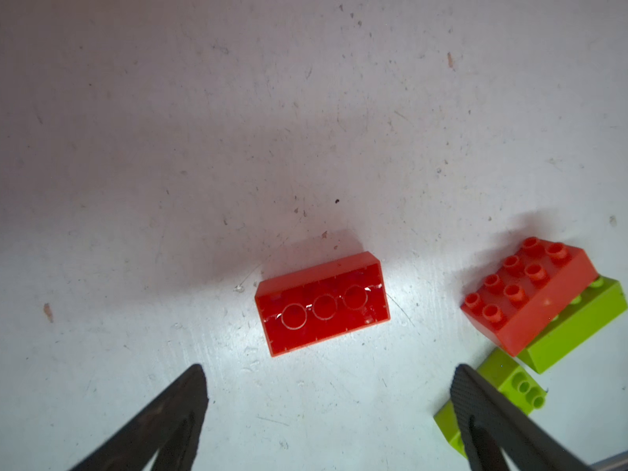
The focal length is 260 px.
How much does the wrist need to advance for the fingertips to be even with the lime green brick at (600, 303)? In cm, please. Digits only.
5.1

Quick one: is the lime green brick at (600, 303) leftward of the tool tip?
No

